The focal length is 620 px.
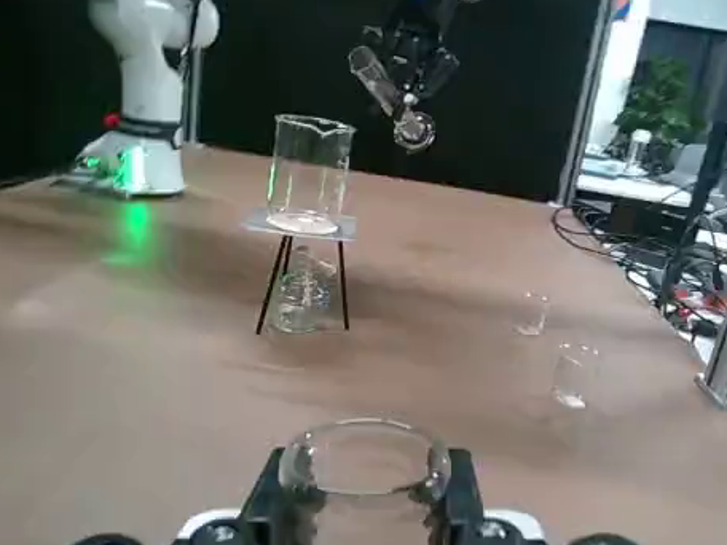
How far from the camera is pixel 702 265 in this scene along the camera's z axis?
1.26 m

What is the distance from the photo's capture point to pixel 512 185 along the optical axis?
6.009 feet

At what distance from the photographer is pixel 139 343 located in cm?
67.5

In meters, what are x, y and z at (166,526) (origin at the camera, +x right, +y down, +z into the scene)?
(-0.134, 0.174, 0.433)

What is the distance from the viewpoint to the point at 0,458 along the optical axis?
478 millimetres

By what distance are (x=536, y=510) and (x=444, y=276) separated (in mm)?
579

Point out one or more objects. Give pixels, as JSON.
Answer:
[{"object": "conical flask", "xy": [364, 490]}]

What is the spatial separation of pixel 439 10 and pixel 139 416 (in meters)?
0.57

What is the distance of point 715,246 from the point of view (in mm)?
1418

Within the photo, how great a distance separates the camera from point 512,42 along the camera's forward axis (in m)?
1.69

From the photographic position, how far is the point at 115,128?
1228mm

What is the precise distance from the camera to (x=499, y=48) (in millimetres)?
1702

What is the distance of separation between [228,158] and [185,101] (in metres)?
0.23

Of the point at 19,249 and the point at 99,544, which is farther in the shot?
the point at 19,249

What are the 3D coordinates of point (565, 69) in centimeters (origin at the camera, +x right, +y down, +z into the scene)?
(56.8, -57.3, 168.8)

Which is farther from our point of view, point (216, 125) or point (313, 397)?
point (216, 125)

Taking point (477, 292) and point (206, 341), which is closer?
point (206, 341)

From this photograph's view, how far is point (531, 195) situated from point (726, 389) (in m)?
1.18
